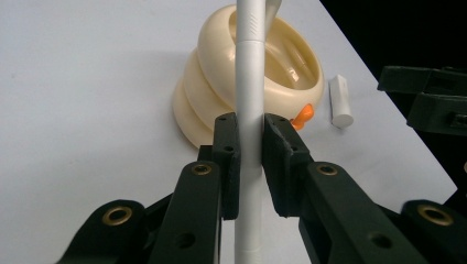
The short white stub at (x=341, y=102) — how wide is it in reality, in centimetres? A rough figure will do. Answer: 2 cm.
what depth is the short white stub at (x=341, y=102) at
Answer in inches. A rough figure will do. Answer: 13 in.
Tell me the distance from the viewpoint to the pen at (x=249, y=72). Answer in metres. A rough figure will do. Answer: 0.09 m.
